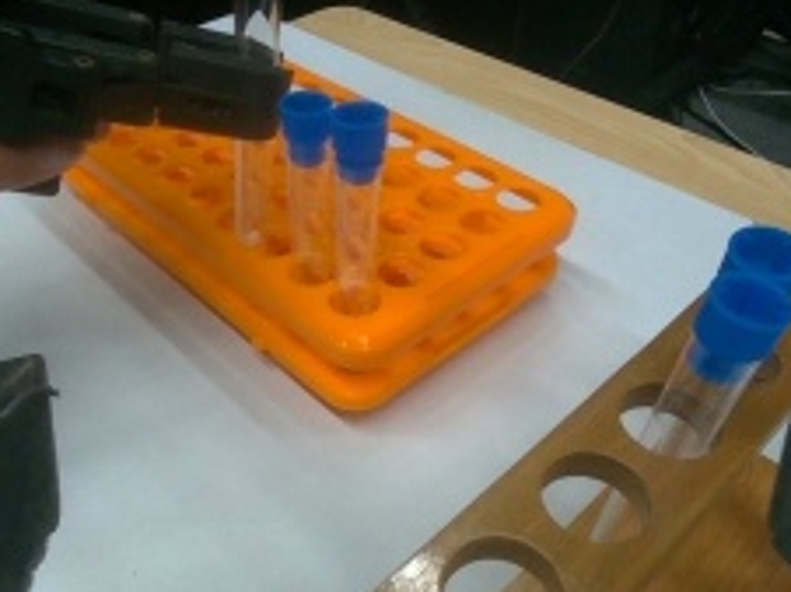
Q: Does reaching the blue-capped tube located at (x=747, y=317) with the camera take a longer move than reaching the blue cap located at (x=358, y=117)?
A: no
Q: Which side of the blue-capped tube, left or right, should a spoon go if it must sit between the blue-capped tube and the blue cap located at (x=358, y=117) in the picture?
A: left
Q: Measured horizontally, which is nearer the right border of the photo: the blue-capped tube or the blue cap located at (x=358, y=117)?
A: the blue-capped tube
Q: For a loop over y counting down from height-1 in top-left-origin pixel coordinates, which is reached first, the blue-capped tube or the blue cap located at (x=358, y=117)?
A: the blue-capped tube
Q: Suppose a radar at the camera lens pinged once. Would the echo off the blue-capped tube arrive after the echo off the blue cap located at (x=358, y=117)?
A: no
